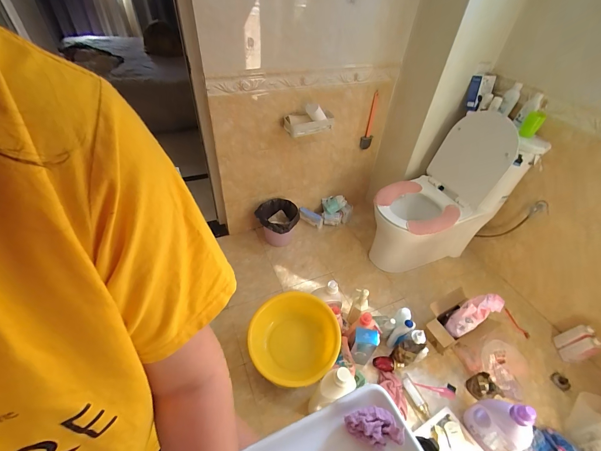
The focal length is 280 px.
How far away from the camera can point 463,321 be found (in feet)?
3.92

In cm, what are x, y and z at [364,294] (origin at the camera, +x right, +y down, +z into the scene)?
(28.1, 30.4, 124.9)

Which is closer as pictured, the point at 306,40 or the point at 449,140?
the point at 306,40

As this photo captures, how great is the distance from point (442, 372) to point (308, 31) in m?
1.60

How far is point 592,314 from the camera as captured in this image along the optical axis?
129.3cm

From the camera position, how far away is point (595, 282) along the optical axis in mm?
1288

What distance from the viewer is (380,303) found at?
1558 millimetres

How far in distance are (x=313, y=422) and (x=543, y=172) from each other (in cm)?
154.0

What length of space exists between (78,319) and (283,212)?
1593mm

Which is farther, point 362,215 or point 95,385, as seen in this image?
point 362,215

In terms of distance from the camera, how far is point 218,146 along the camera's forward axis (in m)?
1.35

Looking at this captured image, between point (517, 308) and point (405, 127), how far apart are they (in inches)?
46.19

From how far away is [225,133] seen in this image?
4.306 feet

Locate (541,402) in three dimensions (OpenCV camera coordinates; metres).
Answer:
(0.994, 0.731, 1.174)

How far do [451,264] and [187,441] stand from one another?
177.2cm

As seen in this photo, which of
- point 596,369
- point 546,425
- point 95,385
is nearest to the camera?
point 95,385

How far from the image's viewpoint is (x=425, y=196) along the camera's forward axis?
160.6cm

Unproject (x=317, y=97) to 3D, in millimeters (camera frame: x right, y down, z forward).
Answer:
(87, -660, 1473)

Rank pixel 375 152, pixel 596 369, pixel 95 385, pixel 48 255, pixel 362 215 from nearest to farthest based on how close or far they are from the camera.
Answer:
pixel 48 255 → pixel 95 385 → pixel 596 369 → pixel 375 152 → pixel 362 215

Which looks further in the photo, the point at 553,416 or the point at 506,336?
the point at 506,336

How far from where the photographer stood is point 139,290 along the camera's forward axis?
19.2 centimetres

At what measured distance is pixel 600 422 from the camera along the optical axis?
3.224 feet

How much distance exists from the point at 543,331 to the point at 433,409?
715 millimetres
